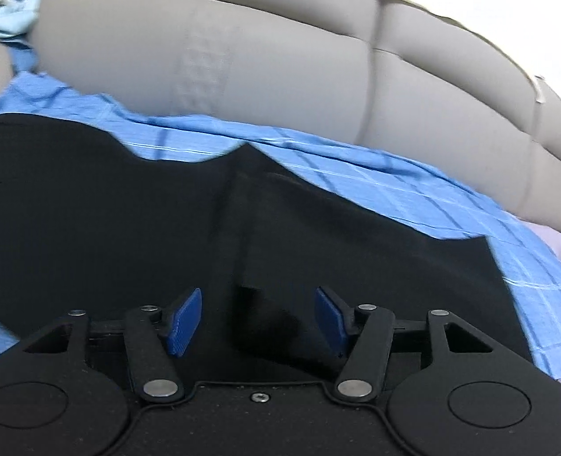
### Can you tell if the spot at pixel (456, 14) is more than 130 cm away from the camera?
No.

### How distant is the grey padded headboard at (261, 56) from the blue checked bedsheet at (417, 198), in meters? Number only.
0.363

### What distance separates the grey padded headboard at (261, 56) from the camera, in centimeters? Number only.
52.7

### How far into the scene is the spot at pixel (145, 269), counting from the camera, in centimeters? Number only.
21.6

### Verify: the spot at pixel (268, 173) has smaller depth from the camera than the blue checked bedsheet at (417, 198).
Yes.

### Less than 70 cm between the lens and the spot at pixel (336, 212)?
Yes.

